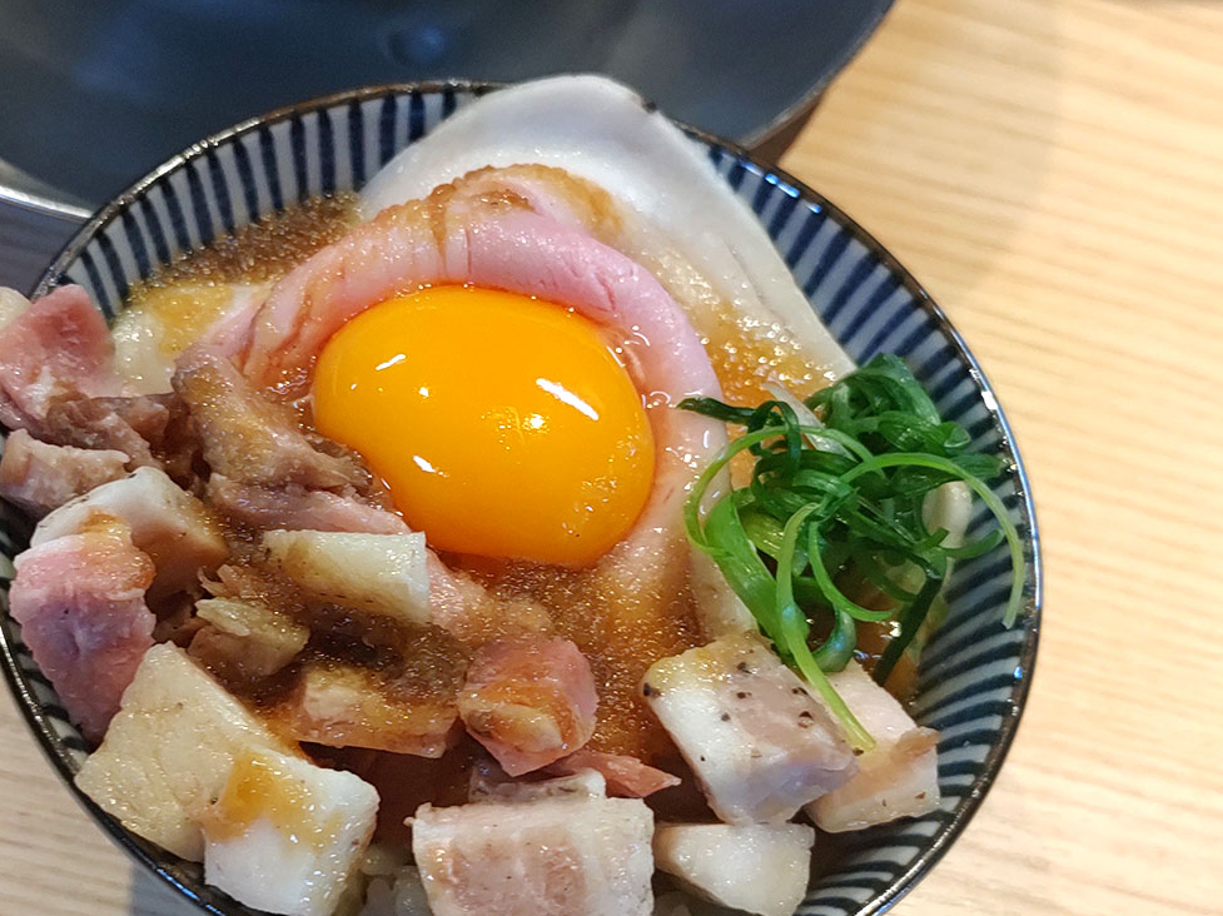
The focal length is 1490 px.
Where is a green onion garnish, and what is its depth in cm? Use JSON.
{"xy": [843, 519], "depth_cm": 17.0}
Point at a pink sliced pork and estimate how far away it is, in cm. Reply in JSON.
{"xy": [503, 263], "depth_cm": 19.0}
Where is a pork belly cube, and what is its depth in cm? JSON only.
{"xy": [540, 897], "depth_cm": 14.1}
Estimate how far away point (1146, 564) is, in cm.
21.7
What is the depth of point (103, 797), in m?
0.14
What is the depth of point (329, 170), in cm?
19.8
